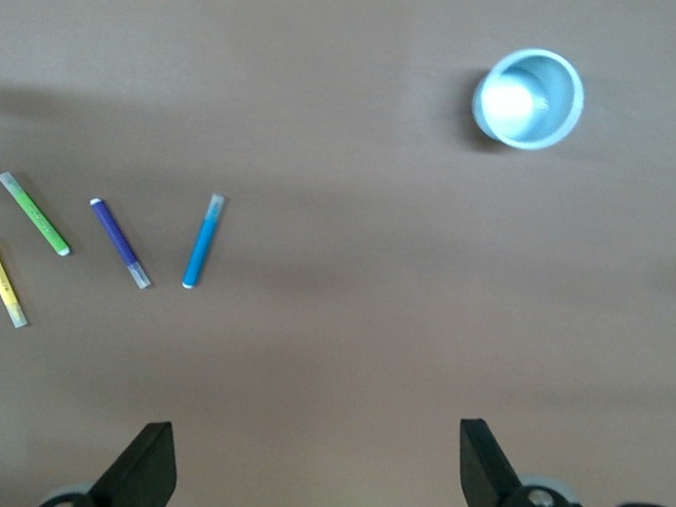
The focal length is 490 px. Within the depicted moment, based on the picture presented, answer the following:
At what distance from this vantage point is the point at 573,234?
1.823 feet

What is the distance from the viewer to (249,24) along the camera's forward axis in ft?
1.85

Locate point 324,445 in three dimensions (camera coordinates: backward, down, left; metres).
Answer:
(-0.676, 0.267, 0.018)

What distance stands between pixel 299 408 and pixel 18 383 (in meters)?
0.44

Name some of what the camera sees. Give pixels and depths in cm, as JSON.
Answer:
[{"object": "blue marker", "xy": [202, 242], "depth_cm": 62.6}, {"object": "light blue cup", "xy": [528, 98], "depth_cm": 52.7}]

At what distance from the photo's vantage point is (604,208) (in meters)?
0.54

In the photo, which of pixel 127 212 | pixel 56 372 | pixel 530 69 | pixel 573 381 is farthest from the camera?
pixel 56 372

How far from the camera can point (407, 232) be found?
0.59 m

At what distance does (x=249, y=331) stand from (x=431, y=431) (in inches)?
10.92

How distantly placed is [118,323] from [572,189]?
0.62 metres

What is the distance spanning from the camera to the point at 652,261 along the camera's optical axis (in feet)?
1.79

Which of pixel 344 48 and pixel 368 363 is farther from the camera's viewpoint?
pixel 368 363

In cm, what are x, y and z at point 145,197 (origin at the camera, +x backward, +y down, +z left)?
(-63.5, -7.3, 25.0)

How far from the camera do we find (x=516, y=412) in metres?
0.62

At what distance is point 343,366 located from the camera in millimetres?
643

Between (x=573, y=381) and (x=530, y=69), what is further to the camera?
(x=573, y=381)

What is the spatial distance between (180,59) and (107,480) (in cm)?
56.7

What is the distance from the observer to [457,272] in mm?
589
